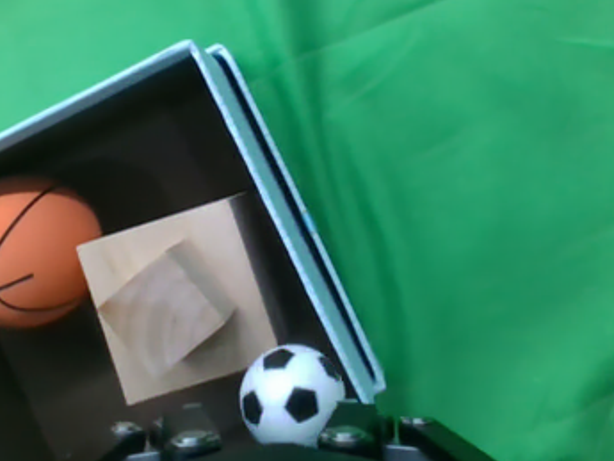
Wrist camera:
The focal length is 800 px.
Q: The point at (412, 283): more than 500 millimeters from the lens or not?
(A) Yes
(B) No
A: B
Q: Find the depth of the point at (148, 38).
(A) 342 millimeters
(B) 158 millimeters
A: A
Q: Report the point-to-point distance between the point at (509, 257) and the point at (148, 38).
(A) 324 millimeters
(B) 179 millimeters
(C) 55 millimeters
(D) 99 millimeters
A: B
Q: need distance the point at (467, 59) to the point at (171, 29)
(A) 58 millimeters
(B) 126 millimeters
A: B
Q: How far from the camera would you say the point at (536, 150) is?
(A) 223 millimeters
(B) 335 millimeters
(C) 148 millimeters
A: B
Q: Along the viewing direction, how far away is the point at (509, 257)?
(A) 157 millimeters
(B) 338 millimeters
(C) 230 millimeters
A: B
